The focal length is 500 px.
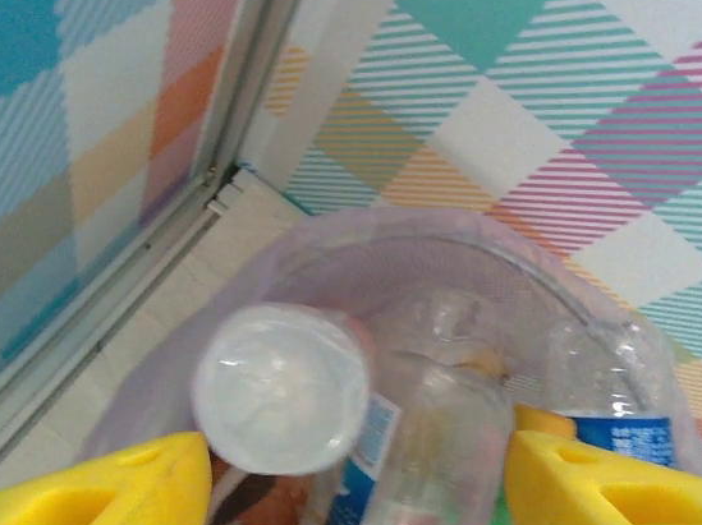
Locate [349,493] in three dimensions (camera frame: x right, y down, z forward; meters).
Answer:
(0.000, 0.089, 0.191)

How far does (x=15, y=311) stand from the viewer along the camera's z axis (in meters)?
0.382

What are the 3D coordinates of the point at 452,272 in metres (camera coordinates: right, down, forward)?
(0.057, 0.006, 0.283)

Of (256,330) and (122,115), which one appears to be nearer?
(256,330)

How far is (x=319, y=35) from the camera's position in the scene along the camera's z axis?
0.418 m

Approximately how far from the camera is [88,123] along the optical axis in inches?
11.90

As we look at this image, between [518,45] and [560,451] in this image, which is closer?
[560,451]

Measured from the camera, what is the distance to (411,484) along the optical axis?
0.598 feet

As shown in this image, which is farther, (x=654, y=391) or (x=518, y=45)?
(x=518, y=45)

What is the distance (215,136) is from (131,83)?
209mm

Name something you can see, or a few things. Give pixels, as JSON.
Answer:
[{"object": "clear bottle", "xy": [435, 448]}]

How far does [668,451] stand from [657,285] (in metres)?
0.274

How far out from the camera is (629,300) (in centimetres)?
47.8

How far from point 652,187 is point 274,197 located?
36.7cm

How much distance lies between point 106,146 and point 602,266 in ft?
1.400

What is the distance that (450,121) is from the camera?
426 mm

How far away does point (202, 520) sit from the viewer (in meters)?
0.089

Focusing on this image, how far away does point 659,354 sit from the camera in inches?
10.50
